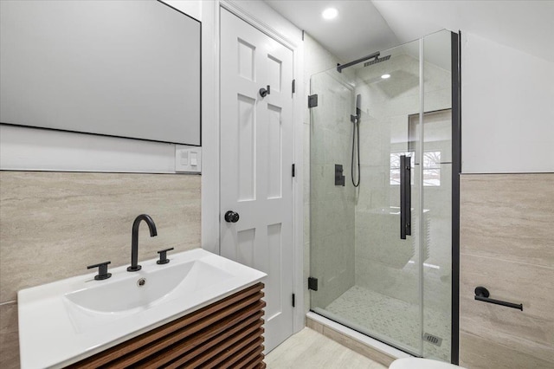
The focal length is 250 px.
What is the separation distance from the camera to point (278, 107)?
1835 mm

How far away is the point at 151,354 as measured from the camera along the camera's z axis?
680mm

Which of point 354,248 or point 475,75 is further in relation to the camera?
point 354,248

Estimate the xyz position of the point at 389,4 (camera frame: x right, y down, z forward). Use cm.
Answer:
(74, -118, 163)

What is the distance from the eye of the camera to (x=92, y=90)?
1001 millimetres

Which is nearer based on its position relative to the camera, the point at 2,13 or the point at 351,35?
the point at 2,13

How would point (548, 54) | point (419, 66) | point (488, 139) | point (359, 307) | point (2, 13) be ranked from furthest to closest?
point (359, 307) → point (419, 66) → point (488, 139) → point (548, 54) → point (2, 13)

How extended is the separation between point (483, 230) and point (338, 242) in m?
1.06

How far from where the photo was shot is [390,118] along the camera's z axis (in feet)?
6.17

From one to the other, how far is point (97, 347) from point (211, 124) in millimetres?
1106

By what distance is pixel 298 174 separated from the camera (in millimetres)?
1998

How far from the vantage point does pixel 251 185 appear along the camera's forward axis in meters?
1.67

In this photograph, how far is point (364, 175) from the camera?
204cm

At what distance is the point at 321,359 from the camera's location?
1.71 metres

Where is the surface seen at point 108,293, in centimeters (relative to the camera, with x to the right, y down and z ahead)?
(-62, 40, 92)

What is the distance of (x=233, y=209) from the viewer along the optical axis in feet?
5.08

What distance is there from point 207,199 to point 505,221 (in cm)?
155

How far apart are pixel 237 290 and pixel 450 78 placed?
5.37ft

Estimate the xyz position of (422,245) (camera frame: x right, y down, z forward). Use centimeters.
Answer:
(97, 41, 166)

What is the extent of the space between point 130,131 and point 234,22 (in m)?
0.96

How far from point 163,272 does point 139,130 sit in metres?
0.64

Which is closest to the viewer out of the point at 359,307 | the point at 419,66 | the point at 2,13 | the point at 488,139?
the point at 2,13

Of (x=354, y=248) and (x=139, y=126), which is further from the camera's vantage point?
(x=354, y=248)
